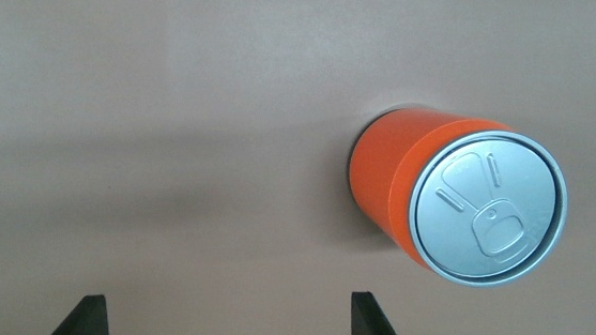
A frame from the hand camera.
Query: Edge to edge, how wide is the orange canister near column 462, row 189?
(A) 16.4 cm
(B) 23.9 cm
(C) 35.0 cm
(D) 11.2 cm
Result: (A)
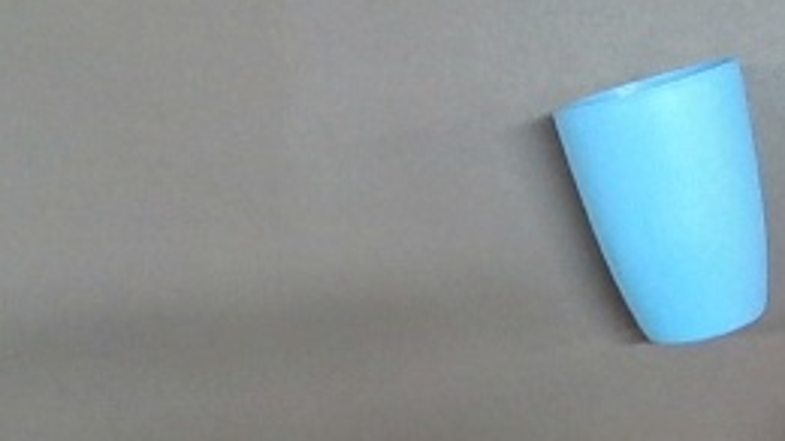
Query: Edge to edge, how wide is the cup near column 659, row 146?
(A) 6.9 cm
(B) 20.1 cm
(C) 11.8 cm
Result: (A)
